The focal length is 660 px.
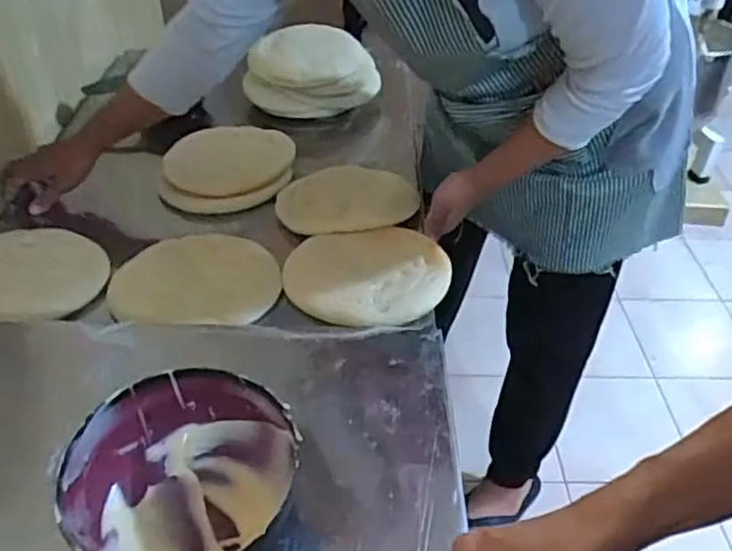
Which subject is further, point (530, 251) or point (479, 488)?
point (479, 488)

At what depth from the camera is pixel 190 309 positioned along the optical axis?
2.507 ft

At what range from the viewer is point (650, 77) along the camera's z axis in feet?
2.284

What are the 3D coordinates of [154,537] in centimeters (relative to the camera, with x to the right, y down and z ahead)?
(-16.0, 19.8, 49.7)

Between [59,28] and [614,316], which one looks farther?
[614,316]

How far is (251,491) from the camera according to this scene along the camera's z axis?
518 millimetres

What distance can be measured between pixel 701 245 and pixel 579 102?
1.585m

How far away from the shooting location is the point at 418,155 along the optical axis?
120.6 centimetres

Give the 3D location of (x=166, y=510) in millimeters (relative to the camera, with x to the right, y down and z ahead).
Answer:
(-157, 184, 516)

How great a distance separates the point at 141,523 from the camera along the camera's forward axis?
50.3 cm

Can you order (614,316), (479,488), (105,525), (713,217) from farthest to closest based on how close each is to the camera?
(713,217) → (614,316) → (479,488) → (105,525)

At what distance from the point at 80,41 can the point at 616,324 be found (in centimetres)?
140.7

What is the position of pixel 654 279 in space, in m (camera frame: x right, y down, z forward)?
(0.836, 0.010, 1.904)

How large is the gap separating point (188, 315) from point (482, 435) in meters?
1.032

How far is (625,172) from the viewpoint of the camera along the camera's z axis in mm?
869

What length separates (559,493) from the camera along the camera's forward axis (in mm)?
1419

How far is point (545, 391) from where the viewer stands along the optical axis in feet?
3.742

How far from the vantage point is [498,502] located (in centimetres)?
132.3

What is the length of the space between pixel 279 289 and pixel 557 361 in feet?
1.759

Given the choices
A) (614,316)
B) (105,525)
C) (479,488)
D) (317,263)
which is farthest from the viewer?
(614,316)

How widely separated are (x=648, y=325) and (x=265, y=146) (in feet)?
3.938

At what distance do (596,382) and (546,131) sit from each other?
1025mm

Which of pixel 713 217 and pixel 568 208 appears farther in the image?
pixel 713 217
